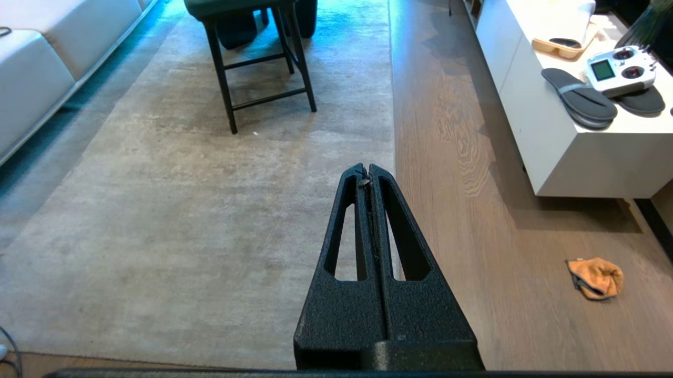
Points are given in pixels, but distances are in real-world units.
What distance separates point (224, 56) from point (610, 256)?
6.940 ft

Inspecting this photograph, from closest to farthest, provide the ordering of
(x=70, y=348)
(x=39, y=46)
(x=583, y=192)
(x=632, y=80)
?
(x=632, y=80), (x=70, y=348), (x=583, y=192), (x=39, y=46)

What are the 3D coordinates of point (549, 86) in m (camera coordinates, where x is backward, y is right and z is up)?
(-1.110, 0.703, 0.363)

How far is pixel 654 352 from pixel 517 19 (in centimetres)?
125.2

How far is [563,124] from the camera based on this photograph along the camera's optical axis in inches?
40.32

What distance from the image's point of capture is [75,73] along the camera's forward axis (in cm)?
169.0

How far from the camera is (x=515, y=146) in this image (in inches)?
59.06

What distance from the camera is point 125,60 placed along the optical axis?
2.081 metres

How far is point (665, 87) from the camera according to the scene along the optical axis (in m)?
1.057

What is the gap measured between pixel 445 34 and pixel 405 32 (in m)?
0.251

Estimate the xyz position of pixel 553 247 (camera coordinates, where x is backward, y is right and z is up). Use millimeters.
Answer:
(-1188, 766, -182)

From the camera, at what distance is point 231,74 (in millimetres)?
1918

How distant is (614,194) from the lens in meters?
1.152

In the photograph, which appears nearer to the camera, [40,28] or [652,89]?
[652,89]

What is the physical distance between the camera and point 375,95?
1760 millimetres

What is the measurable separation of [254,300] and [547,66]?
4.170 feet

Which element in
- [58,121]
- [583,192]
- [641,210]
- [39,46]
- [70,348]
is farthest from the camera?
[58,121]

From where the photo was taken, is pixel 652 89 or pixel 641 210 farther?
pixel 641 210

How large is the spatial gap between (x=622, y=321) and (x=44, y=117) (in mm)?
2411

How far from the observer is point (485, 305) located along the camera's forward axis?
107.6 centimetres

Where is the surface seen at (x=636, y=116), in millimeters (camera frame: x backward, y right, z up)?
(-985, 881, 235)

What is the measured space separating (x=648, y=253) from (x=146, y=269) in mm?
1758

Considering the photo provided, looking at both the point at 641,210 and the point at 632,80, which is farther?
the point at 641,210
